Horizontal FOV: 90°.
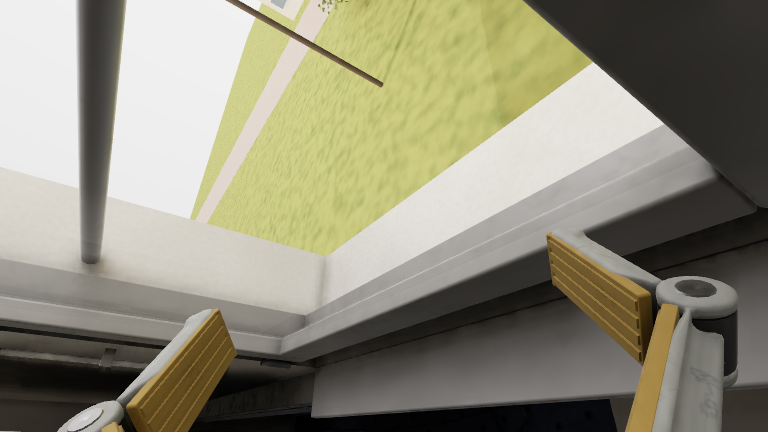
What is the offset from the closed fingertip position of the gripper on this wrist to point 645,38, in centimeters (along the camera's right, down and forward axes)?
(11.6, -11.4, 0.2)

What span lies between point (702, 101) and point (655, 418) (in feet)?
0.66

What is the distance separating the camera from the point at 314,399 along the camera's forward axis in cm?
90.1

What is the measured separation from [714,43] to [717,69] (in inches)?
0.71

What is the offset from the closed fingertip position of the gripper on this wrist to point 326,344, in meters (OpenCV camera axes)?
(-0.111, 0.212, 0.566)

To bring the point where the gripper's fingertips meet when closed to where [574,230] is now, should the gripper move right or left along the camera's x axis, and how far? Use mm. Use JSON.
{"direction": "right", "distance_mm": 76}

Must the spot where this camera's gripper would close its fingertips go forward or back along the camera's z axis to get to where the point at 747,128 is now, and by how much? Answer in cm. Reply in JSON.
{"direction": "forward", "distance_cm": 4.9}

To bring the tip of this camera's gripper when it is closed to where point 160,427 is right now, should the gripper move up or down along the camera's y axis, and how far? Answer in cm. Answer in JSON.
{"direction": "down", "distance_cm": 3.2}

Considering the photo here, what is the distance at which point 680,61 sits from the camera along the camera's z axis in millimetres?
180

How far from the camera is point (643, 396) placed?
0.07 metres

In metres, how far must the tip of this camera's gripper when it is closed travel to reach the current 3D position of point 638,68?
0.16

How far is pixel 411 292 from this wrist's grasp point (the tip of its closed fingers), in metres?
0.35

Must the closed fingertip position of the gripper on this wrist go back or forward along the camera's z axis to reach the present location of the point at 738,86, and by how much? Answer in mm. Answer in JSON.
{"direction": "forward", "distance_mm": 23}

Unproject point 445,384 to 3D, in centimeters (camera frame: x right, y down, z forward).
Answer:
(9.2, 25.2, 57.2)

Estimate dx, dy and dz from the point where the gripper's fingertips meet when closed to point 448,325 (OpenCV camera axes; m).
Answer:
(0.101, 0.138, 0.435)

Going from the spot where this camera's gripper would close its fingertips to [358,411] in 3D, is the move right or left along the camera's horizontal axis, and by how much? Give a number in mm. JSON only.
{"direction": "left", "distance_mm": 50}

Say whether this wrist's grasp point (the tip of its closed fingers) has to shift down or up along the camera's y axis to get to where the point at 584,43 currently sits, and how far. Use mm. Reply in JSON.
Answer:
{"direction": "up", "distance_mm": 113}

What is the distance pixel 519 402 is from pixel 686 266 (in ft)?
0.79

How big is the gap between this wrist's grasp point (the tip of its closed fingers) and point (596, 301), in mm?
82

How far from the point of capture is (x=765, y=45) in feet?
0.57
